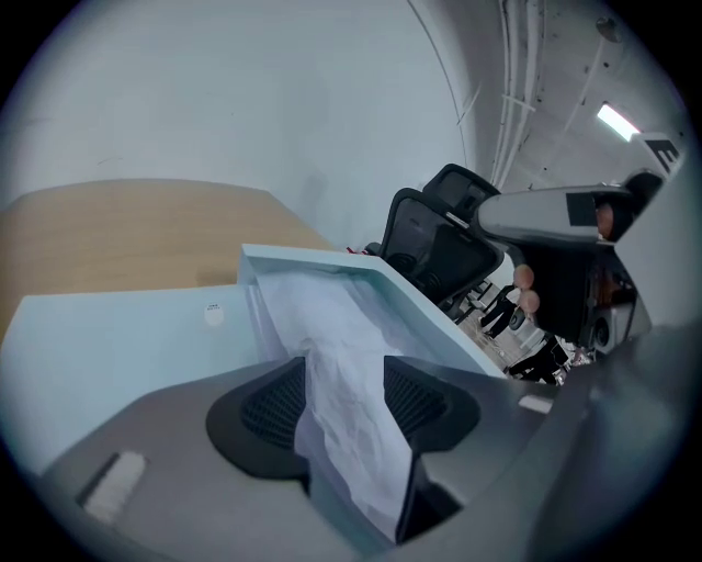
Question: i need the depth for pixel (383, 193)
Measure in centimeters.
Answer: 119.7 centimeters

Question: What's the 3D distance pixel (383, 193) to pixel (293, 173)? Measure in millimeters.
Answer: 777 millimeters

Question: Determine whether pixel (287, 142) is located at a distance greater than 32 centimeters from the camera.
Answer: yes

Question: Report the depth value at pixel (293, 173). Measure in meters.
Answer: 0.653 meters

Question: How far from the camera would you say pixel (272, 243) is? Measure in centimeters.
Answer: 31.3 centimeters

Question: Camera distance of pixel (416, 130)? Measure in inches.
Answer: 37.2 inches

